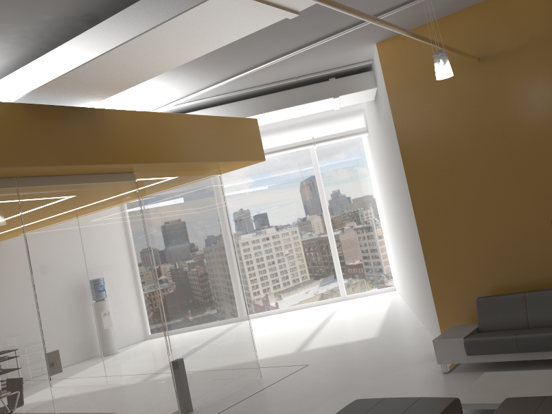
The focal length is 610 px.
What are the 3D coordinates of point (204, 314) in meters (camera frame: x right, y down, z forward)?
(-1.02, 1.52, 8.70)

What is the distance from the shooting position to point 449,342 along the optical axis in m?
7.39

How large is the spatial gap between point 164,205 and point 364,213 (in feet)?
29.9

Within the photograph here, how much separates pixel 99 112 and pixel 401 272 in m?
8.00

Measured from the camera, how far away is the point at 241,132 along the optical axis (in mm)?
9384

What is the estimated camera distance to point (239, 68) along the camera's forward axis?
8606 millimetres

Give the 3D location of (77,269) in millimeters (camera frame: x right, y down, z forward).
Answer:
(-2335, 732, 7205)

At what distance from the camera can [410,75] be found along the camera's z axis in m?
8.49

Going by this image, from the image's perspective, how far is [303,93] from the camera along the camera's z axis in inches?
394

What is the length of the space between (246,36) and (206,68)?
3.69 feet

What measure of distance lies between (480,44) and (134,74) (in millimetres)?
4480

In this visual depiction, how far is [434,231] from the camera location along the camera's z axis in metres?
8.48

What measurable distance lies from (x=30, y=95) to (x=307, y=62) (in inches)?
161

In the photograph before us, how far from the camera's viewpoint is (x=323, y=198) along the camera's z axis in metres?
16.8

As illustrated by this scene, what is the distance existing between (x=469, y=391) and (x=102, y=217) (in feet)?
15.4

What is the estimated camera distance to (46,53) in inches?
242

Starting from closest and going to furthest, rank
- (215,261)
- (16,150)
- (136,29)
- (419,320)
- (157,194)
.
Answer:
(136,29) < (16,150) < (157,194) < (215,261) < (419,320)

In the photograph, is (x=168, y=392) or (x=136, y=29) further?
(x=168, y=392)

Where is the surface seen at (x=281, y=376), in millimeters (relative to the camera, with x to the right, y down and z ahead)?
(88, 2535, 9187)

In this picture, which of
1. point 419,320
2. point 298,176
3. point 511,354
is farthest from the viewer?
point 298,176

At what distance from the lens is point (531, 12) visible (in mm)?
7494

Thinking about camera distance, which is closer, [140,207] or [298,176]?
[140,207]
